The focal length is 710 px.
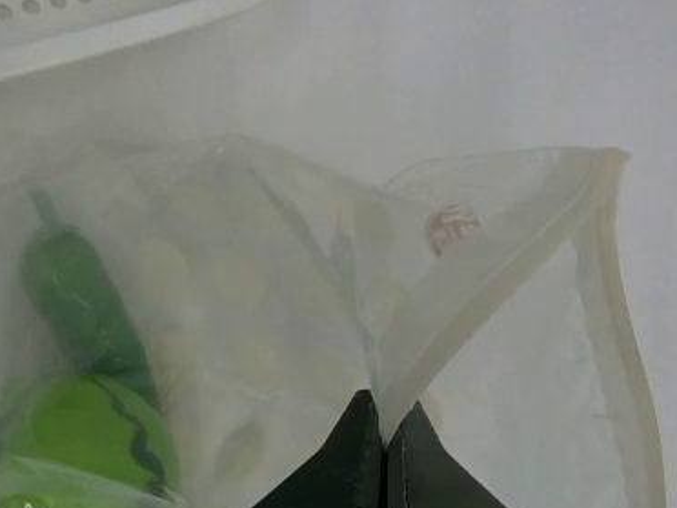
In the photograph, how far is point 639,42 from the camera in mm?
579

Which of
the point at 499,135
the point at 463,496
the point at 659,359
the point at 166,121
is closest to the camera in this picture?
the point at 463,496

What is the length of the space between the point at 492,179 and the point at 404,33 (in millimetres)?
105

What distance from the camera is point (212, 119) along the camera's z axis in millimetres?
364

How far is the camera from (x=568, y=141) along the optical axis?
1.701ft

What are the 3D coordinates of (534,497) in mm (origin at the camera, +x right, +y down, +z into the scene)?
(132, 164, 459)

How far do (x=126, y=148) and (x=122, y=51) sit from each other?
44 millimetres

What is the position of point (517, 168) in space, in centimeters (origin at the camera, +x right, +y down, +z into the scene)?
(12.1, -5.7, 47.8)

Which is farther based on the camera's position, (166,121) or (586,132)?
(586,132)

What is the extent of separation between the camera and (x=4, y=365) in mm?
303

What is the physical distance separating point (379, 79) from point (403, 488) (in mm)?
360

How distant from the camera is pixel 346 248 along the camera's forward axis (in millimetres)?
400

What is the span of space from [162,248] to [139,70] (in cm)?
8.4

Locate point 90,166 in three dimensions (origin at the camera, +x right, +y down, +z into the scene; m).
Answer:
(-0.111, -0.038, 0.330)

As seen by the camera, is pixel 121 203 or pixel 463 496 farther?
pixel 121 203

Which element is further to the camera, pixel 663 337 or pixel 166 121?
pixel 663 337

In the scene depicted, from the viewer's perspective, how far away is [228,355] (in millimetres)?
355

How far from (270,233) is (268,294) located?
0.03 m

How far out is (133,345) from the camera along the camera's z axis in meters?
0.33

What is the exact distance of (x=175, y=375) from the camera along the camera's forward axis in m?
0.34

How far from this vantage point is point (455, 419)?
0.43 meters

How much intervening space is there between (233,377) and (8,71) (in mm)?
177

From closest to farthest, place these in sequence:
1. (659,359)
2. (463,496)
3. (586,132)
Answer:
(463,496), (586,132), (659,359)
